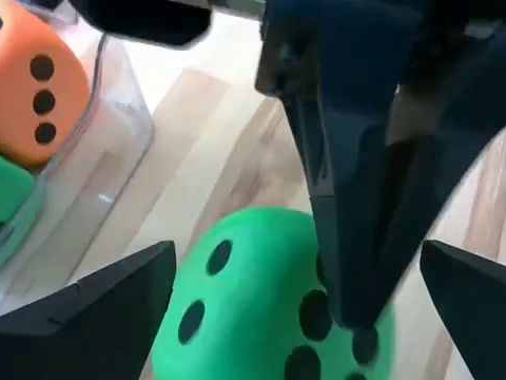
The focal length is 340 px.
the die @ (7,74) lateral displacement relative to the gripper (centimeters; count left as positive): 15.9
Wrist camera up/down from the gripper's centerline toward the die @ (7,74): up
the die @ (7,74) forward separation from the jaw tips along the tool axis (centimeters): 10.6
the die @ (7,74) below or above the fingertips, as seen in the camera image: above
